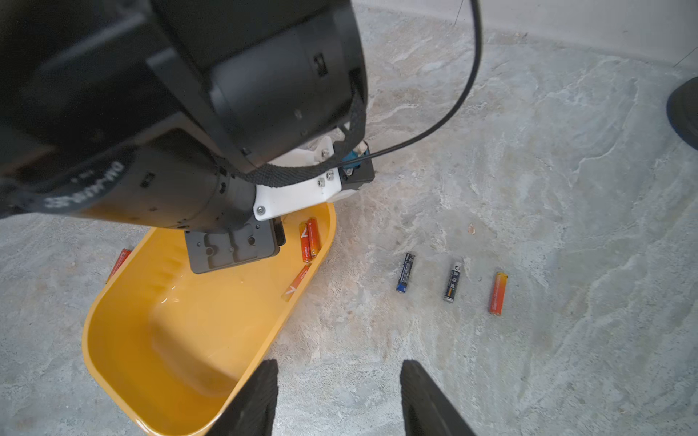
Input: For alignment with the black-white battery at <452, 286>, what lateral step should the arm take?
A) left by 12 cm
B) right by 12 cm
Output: B
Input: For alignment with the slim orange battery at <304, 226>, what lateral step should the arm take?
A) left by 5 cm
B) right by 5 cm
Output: A
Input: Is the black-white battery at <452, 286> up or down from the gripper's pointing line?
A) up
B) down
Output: B
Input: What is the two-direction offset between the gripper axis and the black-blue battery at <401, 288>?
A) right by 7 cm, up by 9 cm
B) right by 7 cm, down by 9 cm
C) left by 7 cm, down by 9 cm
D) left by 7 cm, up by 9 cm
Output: B
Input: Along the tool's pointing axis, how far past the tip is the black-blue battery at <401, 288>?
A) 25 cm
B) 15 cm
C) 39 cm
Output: B
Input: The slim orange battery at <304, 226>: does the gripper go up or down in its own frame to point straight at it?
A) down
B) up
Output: A
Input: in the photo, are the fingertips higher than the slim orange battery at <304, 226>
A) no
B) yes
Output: A
